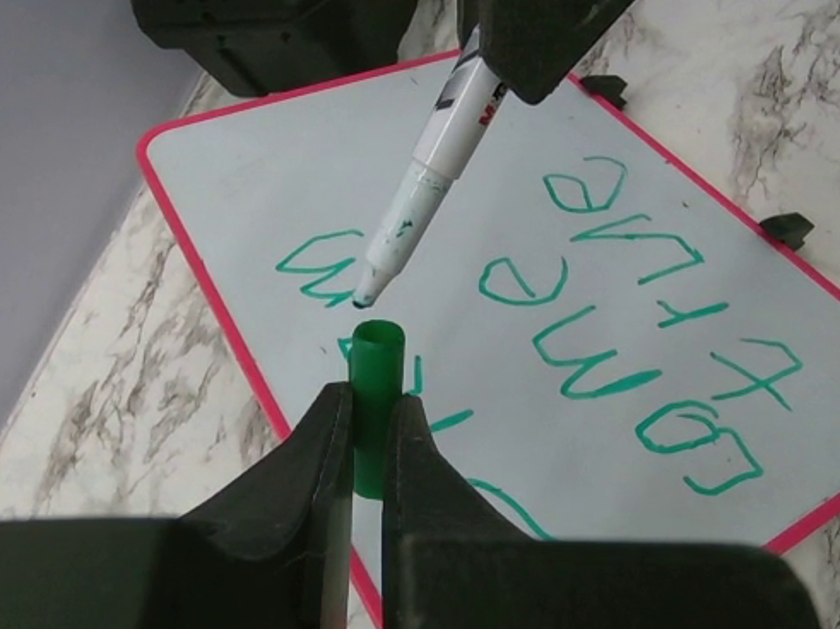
Input: When adding a border on one side to centre the board seen at [633, 368], which side gets the border, left or right?
Options: right | left
Output: right
Input: Which way should the camera pan to push the board seen at [633, 368] out of the frame as quickly as possible: left or right?
Options: left | right
Output: left
